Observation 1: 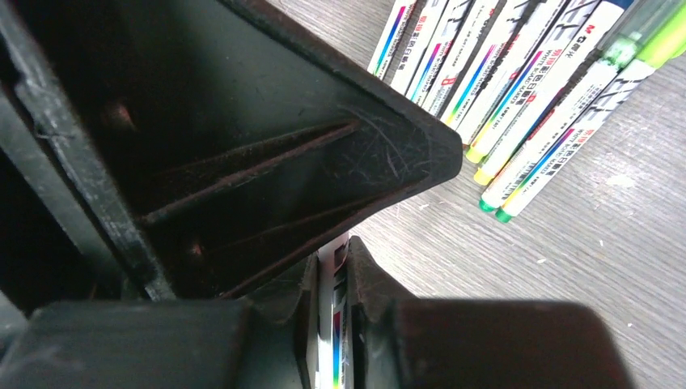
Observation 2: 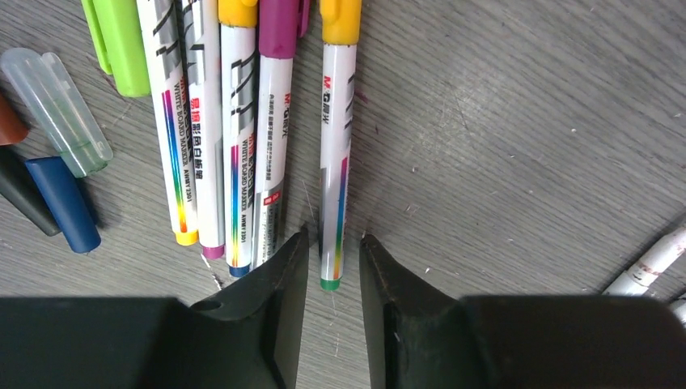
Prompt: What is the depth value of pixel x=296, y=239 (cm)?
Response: roughly 13.3 cm

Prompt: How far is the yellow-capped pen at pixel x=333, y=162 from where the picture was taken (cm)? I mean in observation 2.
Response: roughly 12.1 cm

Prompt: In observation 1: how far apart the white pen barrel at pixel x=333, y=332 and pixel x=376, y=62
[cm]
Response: roughly 15.1 cm

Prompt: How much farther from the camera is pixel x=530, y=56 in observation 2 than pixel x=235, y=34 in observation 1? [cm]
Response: 4.2 cm

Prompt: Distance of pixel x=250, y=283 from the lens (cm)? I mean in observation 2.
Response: roughly 9.0 cm

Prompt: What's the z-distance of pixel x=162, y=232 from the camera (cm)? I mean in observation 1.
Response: roughly 7.2 cm

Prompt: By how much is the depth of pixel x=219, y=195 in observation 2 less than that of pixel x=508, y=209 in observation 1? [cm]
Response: 7.2 cm

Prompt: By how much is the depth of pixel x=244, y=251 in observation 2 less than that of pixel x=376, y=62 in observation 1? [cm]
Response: 5.9 cm

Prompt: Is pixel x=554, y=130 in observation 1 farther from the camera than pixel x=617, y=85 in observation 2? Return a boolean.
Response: true

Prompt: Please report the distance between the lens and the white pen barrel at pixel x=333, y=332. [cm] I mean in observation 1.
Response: roughly 11.9 cm

